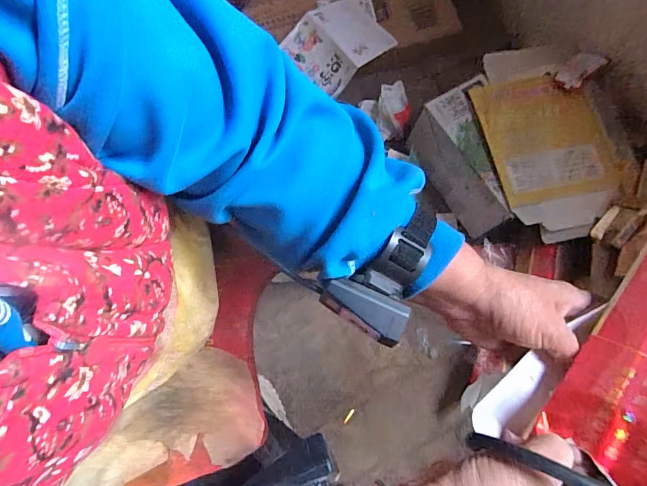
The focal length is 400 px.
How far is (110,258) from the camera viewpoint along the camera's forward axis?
0.23 m

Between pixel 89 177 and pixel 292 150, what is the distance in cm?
13.2

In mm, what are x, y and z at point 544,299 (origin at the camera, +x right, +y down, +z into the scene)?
(166, 43, 316)

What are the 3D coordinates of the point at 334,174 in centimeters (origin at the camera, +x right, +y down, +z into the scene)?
(0.7, -5.0, 29.8)

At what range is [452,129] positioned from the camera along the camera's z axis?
789 mm

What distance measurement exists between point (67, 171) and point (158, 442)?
0.30m

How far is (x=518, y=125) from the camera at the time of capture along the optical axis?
2.600 feet

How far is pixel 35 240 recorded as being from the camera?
175mm

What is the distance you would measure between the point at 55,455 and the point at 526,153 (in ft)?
2.69

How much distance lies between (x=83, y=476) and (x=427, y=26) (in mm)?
1062

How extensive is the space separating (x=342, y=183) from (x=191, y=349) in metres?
0.23

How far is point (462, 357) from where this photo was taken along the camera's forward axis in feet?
2.69

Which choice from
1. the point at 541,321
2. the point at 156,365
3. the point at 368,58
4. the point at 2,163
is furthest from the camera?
the point at 368,58

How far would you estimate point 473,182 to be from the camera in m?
0.77

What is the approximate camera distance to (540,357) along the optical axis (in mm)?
334

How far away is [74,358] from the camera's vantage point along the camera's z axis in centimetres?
19.5

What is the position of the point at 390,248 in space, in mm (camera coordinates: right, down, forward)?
(50, 5, 309)

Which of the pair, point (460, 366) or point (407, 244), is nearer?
point (407, 244)

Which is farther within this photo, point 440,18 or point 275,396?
point 440,18

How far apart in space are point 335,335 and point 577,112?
0.64 m

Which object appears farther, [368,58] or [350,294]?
[368,58]

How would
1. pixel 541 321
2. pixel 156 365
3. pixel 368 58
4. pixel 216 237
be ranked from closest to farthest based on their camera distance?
pixel 541 321 < pixel 156 365 < pixel 216 237 < pixel 368 58

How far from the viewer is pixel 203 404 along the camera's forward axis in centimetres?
43.4
